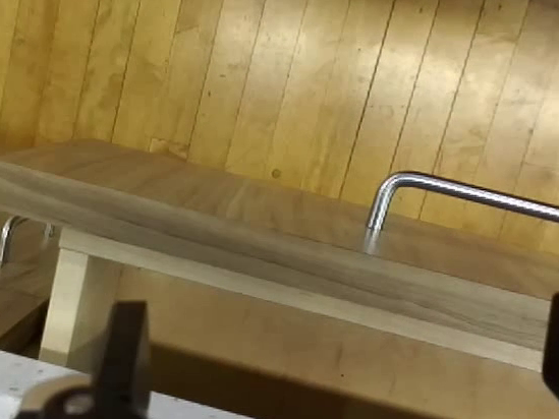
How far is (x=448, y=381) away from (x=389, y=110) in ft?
2.226

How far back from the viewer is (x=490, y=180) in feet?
3.463

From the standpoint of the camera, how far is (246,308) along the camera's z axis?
0.433 m

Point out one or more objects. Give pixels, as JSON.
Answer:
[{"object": "open wooden drawer", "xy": [263, 227]}, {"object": "metal handle", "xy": [492, 196]}]

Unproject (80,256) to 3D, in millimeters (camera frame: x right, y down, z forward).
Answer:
(-88, 21, 322)

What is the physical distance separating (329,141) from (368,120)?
5.9cm

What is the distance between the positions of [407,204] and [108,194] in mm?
787

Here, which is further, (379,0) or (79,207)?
(379,0)

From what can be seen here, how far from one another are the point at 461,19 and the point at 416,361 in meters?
0.724

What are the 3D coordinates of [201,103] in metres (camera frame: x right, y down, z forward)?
(-0.112, -0.149, 1.052)

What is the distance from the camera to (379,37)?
3.433 feet

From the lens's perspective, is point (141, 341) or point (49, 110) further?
point (49, 110)

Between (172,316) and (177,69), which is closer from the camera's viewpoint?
(172,316)

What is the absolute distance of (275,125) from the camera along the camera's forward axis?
3.453 feet

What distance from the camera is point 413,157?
1053mm

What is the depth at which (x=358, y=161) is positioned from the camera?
3.459 feet

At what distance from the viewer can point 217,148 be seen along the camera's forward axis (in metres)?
1.055

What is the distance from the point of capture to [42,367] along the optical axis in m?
0.266
